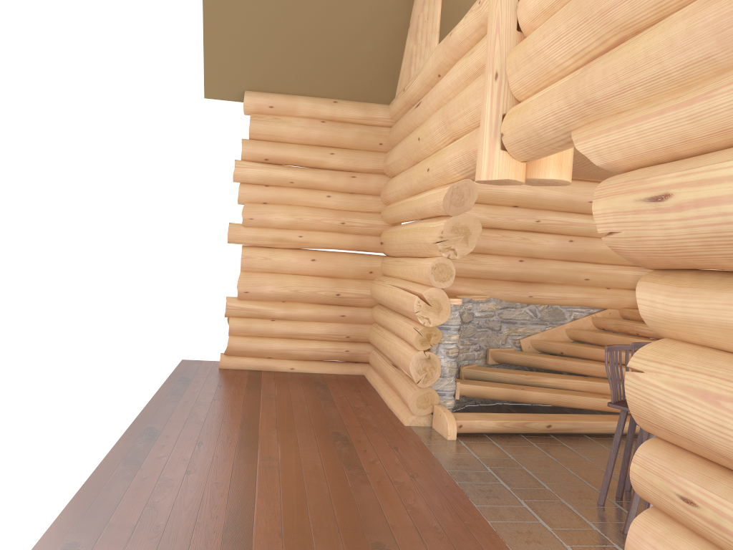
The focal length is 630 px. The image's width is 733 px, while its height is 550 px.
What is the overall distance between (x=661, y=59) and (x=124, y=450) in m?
5.27

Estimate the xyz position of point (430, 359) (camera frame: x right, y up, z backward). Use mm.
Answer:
(738, -969, -7313)

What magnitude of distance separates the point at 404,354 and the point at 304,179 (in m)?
3.69

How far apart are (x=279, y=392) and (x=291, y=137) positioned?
3989 millimetres

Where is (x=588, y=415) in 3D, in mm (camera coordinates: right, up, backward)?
(2684, -1698, -7665)

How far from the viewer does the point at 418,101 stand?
345 inches

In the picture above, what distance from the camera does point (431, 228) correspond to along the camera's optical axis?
731 centimetres

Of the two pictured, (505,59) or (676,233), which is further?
(505,59)

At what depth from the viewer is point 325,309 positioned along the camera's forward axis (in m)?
10.2

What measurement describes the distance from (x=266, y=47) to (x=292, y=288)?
3677mm

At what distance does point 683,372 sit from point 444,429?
4568mm

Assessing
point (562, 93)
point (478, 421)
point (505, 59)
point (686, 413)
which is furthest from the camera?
point (478, 421)

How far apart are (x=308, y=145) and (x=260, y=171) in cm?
88

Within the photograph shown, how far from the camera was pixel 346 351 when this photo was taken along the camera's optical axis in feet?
33.7

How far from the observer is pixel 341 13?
30.3 feet

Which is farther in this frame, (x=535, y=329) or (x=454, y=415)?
(x=535, y=329)

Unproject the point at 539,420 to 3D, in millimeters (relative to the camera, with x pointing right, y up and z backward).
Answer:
(1970, -1660, -7235)

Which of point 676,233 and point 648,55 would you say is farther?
point 648,55

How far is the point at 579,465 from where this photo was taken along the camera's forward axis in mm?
6320

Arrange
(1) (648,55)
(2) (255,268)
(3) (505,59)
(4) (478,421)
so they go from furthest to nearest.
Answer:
(2) (255,268) → (4) (478,421) → (3) (505,59) → (1) (648,55)

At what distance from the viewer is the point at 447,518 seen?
188 inches

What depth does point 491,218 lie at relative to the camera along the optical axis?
28.3ft

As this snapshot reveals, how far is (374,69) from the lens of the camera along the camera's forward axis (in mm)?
9839
